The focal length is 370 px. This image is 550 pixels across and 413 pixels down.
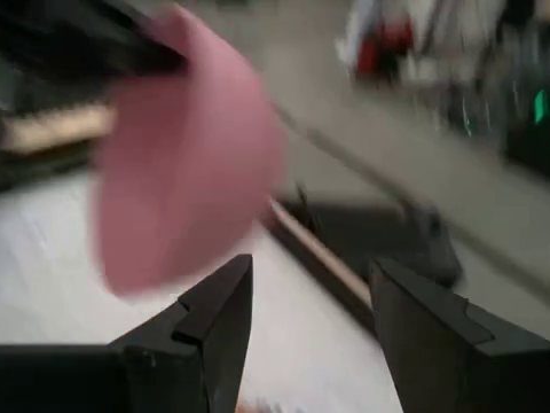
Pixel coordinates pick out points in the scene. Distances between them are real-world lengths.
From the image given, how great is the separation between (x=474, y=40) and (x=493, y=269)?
8.496 feet

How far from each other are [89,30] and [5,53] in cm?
4.7

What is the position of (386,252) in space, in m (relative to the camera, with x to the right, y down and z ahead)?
(0.280, 0.117, 0.921)

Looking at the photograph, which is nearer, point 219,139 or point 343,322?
point 219,139

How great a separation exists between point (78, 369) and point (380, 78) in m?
4.004

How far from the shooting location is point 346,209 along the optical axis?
1004 millimetres

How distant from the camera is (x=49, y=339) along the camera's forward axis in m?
0.380

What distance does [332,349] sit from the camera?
0.409 meters

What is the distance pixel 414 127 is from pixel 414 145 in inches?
11.74

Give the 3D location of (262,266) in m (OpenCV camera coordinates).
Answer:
(-0.016, 0.080, 0.486)

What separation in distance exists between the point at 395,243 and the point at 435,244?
12.1 cm

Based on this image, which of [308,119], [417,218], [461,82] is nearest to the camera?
[417,218]

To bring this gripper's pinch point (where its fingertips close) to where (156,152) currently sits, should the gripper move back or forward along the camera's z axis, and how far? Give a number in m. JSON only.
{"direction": "forward", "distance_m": 0.156}

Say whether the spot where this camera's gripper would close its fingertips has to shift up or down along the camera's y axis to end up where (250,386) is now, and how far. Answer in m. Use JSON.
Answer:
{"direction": "down", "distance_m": 0.162}

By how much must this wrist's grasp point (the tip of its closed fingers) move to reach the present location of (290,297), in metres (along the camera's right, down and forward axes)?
(0.009, 0.094, 0.346)

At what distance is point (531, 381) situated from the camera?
0.147ft

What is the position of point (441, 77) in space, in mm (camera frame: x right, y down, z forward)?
(1620, -1253, 3555)

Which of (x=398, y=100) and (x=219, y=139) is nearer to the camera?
(x=219, y=139)

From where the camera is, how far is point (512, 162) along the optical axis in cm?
277.4

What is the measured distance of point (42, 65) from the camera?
199 mm

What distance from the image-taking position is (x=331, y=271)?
0.479 m

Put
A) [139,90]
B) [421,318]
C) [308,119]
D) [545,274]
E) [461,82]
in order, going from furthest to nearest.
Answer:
[461,82], [308,119], [545,274], [139,90], [421,318]

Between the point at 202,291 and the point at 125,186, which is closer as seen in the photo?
the point at 202,291

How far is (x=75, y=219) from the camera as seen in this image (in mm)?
512

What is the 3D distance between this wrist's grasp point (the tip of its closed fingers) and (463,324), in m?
0.051

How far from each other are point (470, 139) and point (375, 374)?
10.037ft

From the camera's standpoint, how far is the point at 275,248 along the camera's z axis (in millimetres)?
513
